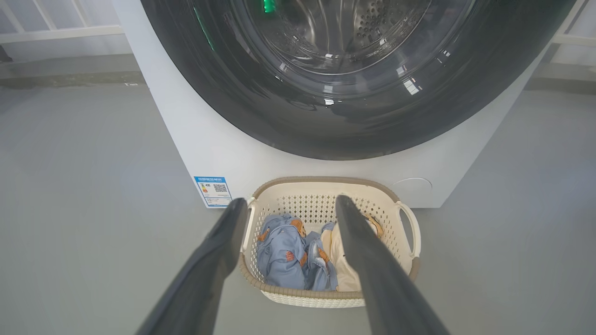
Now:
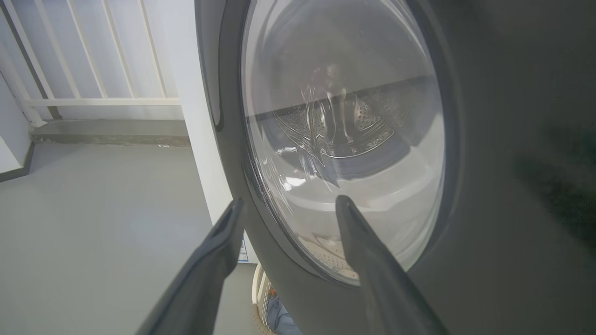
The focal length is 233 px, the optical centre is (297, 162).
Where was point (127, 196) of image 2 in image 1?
[94, 142]
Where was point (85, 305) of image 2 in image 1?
[58, 261]
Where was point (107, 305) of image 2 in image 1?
[82, 260]
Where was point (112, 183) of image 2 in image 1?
[76, 128]
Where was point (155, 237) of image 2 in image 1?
[129, 185]
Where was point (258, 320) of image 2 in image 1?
[245, 270]
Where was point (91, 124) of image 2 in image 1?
[46, 64]
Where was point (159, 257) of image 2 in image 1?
[135, 206]
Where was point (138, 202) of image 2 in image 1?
[107, 148]
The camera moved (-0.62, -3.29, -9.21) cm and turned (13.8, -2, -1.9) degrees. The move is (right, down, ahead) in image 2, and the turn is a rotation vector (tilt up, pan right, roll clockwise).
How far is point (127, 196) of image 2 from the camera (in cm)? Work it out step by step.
In image 1: (94, 142)
Lens distortion: too large to triangulate
Estimated depth ≈ 86.2 cm
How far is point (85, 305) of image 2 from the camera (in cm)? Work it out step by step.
In image 1: (58, 261)
Lens distortion: too large to triangulate
Estimated depth ≈ 51.7 cm
